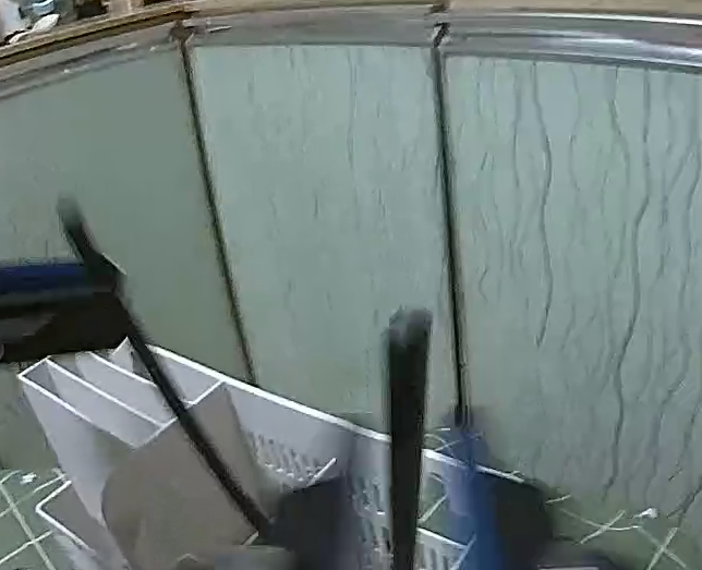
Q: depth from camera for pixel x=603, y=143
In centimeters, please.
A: 49.3 cm
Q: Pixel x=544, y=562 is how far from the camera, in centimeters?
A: 8.1 cm
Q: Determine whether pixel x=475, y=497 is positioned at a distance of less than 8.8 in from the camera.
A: Yes
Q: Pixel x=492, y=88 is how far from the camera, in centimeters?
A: 55.1 cm
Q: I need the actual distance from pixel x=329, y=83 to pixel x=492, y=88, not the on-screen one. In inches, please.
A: 8.4 in
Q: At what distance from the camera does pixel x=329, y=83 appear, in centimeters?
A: 69.9 cm
